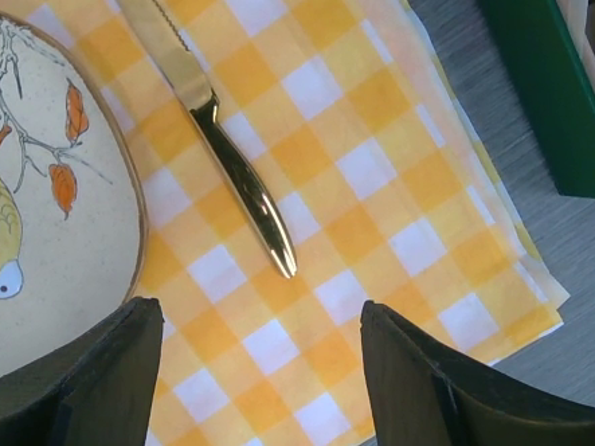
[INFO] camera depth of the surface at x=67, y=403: 7.7cm
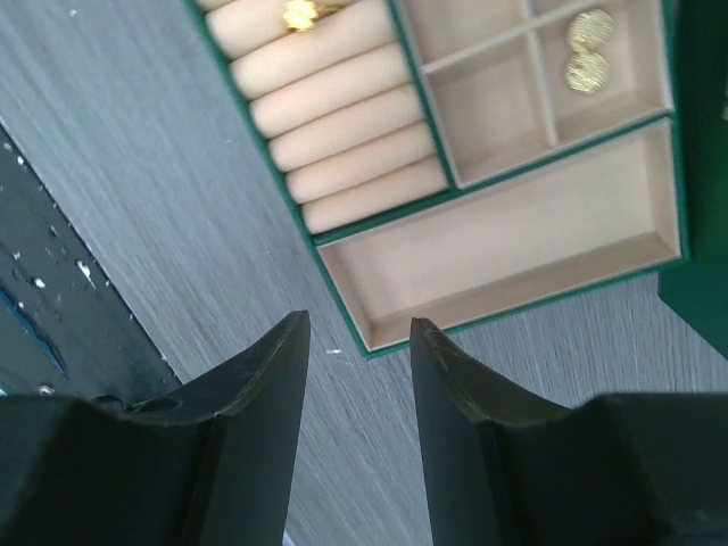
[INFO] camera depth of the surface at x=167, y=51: 18.2cm
